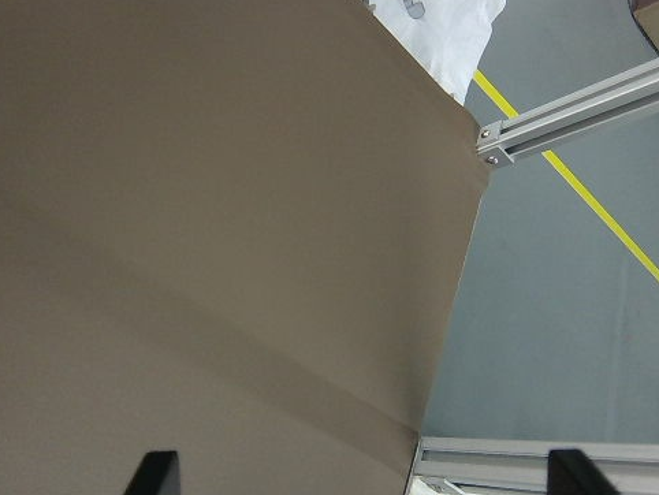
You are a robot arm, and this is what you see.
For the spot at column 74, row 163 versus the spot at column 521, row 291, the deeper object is the spot at column 521, row 291.
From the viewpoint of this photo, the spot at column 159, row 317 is 38 cm away.
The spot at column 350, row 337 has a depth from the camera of 47 cm.
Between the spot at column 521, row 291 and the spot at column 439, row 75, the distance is 126 cm.
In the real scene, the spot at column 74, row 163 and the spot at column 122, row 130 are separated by 4 cm, point to point.
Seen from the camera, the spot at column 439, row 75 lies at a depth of 63 cm.
